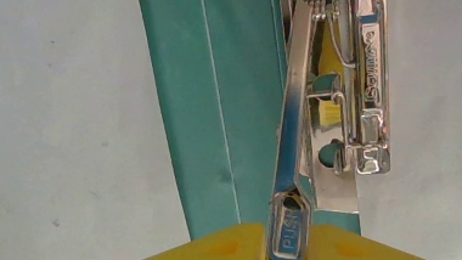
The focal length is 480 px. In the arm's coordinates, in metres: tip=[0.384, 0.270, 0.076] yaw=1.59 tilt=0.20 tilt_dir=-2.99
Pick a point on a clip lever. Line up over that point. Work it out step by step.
Clip lever: at (294, 136)
Going straight down, the gripper lands at: (287, 246)
Gap right in the image ≈ 0.001 m
Gap up in the image ≈ 0.017 m
Image right, in the arm's axes = (cos(yaw), sin(yaw)) = (cos(1.59), sin(1.59)) = (-0.019, 1.000)
Image up, in the arm's axes = (-sin(yaw), cos(yaw)) = (-1.000, -0.019)
Move = gap right × image right + gap up × image up = 0.001 × (-0.019, 1.000) + 0.017 × (-1.000, -0.019) = (-0.017, 0.001) m
Goal = tip + move = (0.384, 0.270) + (-0.017, 0.001) = (0.367, 0.271) m
Length of the move = √((-0.017)² + 0.001²) = 0.017 m
Lined up already (within 0.02 m)? 0.017 < 0.02, so yes
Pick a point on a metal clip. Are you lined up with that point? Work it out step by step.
Metal clip: at (362, 57)
Going straight down, the gripper lands at: (287, 246)
Gap right in the image ≈ 0.020 m
Gap up in the image ≈ 0.027 m
Image right, in the arm's axes = (cos(yaw), sin(yaw)) = (cos(1.59), sin(1.59)) = (-0.019, 1.000)
Image up, in the arm's axes = (-sin(yaw), cos(yaw)) = (-1.000, -0.019)
Move = gap right × image right + gap up × image up = 0.020 × (-0.019, 1.000) + 0.027 × (-1.000, -0.019) = (-0.027, 0.019) m
Goal = tip + move = (0.384, 0.270) + (-0.027, 0.019) = (0.357, 0.289) m
Length of the move = √((-0.027)² + 0.019²) = 0.033 m
Lined up (within 0.02 m)? 0.033 ≥ 0.02, so no
